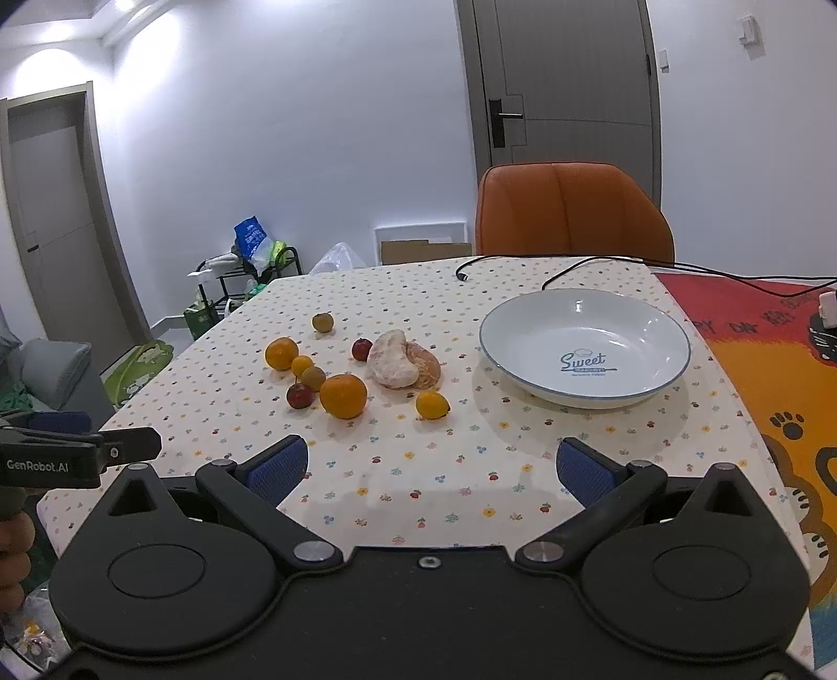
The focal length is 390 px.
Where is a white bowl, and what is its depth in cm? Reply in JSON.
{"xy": [585, 352], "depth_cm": 38.2}
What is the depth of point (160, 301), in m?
2.430
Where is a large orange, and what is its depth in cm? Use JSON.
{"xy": [343, 396], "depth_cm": 33.1}
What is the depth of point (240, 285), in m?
2.154
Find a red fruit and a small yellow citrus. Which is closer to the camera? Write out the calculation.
Red fruit: at (300, 395), depth ≈ 35.9 cm
Small yellow citrus: at (432, 404), depth ≈ 32.2 cm
Depths: 32.2 < 35.9
Answer: small yellow citrus
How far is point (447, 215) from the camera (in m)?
1.825
